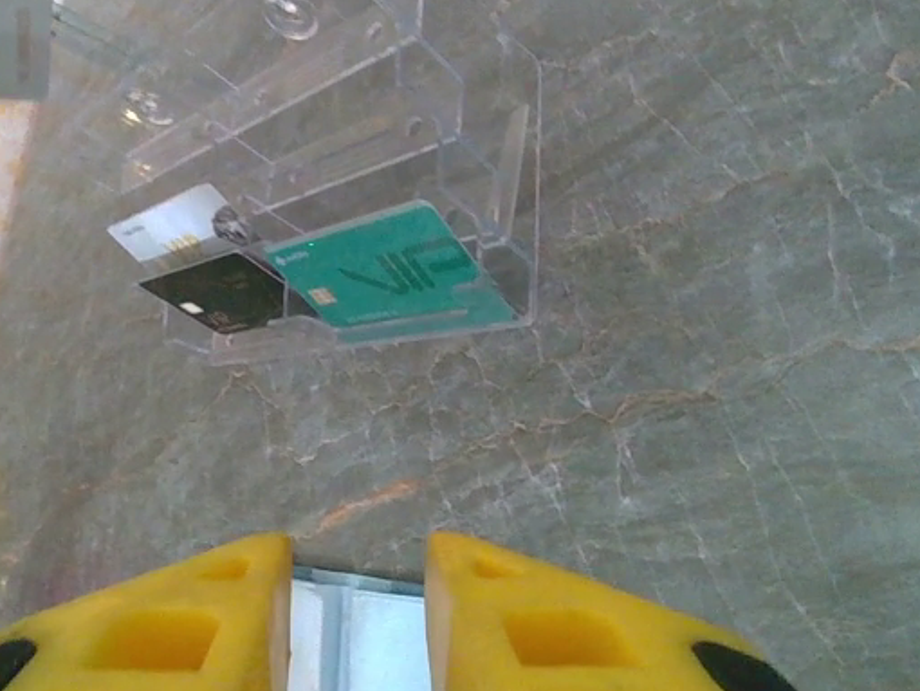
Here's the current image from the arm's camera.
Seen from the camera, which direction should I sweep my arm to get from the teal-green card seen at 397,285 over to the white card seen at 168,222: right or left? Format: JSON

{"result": "left"}

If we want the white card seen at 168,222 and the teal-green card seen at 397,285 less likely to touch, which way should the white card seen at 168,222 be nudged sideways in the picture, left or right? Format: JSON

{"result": "left"}

